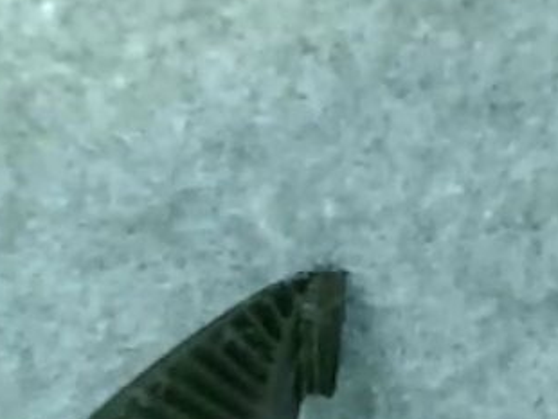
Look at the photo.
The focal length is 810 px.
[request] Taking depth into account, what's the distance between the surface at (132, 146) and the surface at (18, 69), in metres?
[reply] Around 0.021 m
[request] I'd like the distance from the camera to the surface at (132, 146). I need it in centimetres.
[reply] Around 13.7 cm
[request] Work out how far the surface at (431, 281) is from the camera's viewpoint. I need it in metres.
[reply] Around 0.134 m
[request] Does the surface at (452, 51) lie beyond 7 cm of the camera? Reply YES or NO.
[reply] YES
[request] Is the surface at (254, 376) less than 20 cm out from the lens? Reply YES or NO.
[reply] YES
